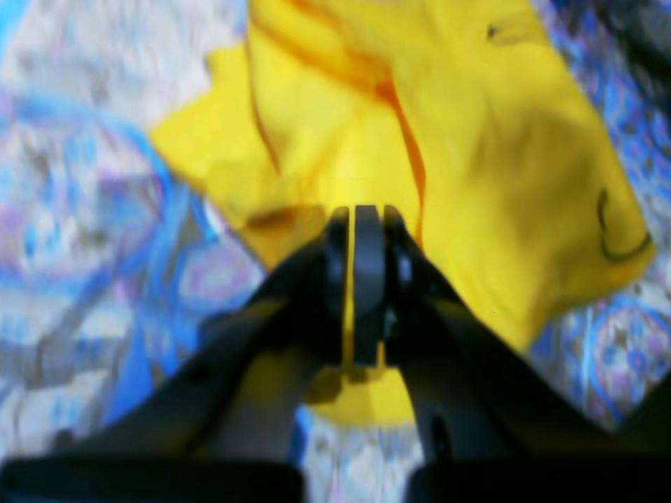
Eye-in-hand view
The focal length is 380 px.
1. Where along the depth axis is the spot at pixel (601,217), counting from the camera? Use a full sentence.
Seen from the camera, the spot at pixel (601,217) lies at a depth of 7.8 in.
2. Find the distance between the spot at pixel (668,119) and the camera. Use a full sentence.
The distance between the lens and the spot at pixel (668,119) is 11.5 in.
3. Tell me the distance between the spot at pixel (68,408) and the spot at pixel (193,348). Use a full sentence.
The estimated distance from the spot at pixel (193,348) to the spot at pixel (68,408) is 2.1 in.
